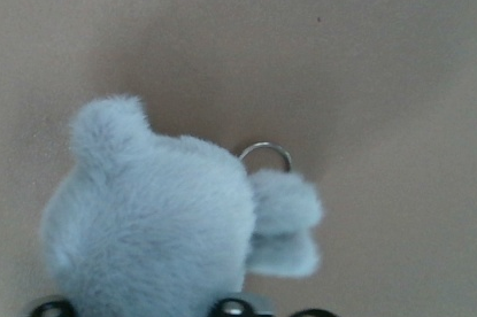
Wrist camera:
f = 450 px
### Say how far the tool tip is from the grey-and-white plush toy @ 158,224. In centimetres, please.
~5.0cm

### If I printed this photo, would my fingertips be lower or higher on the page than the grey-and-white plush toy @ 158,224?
lower

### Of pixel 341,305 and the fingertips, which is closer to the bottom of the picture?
pixel 341,305

